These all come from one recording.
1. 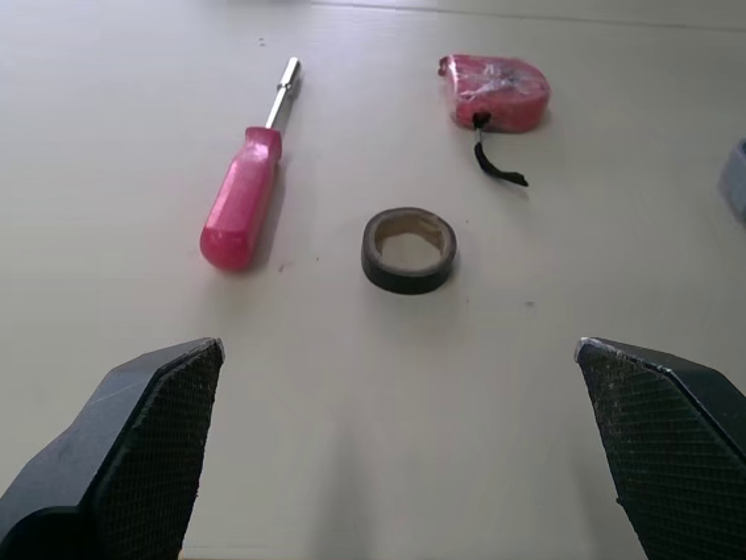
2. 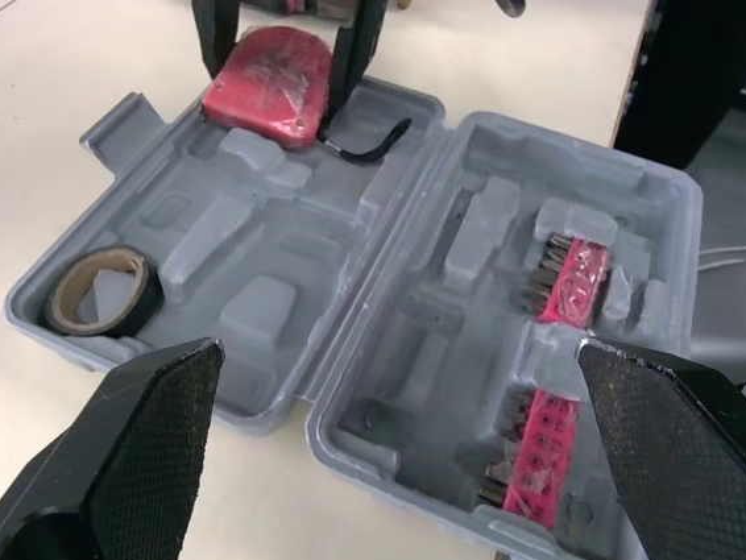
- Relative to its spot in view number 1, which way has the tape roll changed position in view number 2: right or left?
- Left
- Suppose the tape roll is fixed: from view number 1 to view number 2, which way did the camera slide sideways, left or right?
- Right
